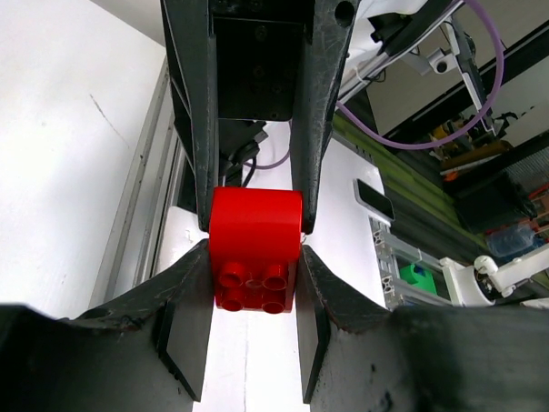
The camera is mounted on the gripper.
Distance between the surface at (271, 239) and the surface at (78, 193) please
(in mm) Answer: 402 millimeters
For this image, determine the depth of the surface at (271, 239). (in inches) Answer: 5.0 inches
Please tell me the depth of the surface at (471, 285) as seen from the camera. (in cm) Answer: 94.0 centimeters
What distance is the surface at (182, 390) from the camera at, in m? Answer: 0.093 meters
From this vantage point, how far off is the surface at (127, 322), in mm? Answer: 64 millimeters
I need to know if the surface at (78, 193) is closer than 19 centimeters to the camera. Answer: nope
